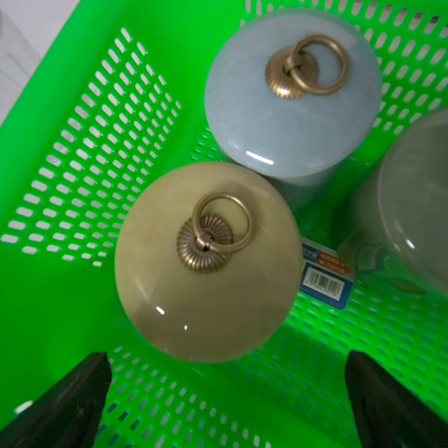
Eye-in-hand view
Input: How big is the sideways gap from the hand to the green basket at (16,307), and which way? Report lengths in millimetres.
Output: Left: 102mm.
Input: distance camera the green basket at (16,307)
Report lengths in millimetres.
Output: 122mm.
